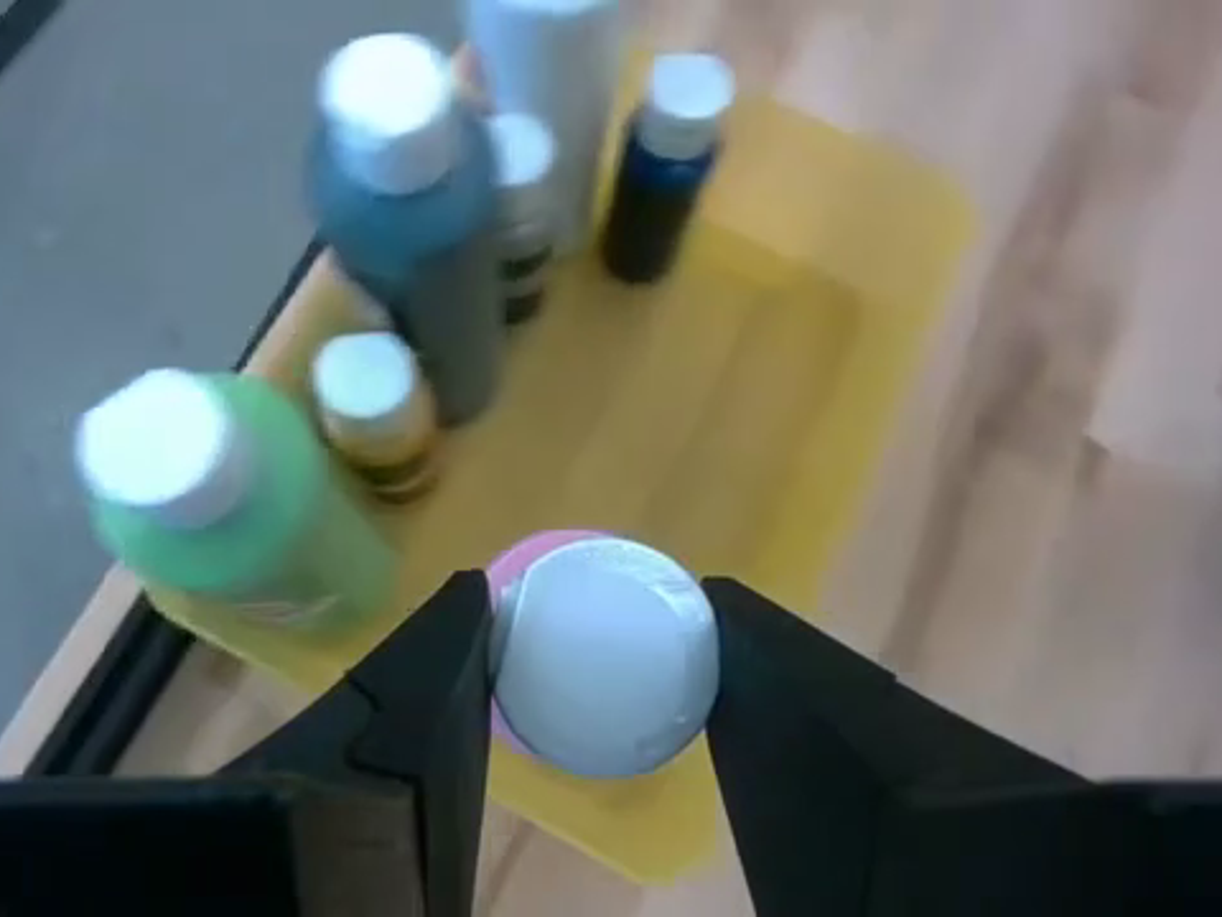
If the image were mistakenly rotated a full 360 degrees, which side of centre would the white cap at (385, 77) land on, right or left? left
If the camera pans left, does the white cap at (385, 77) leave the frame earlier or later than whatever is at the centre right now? later
